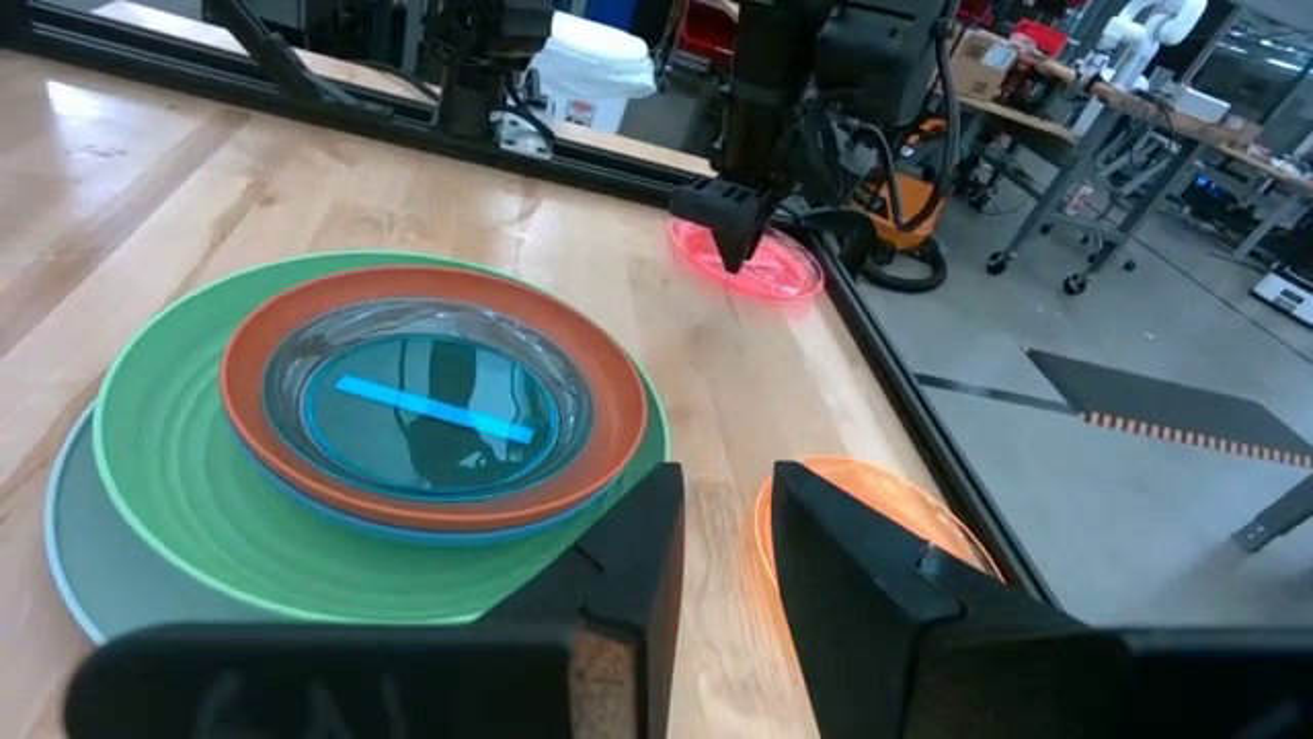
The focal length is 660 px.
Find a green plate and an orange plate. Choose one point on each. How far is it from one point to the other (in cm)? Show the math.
Green plate: at (202, 506), depth ≈ 26.5 cm
Orange plate: at (435, 284), depth ≈ 38.2 cm
Difference across the image ≈ 11.9 cm
Depth difference = 38.2 - 26.5 = 11.7 cm
Straight-line distance = sqrt(difference across the image^2 + depth difference^2) = sqrt(11.9^2 + 11.7^2) = 16.7 cm
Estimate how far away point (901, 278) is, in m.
2.938
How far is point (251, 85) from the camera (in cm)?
57.2
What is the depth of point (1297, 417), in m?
3.135
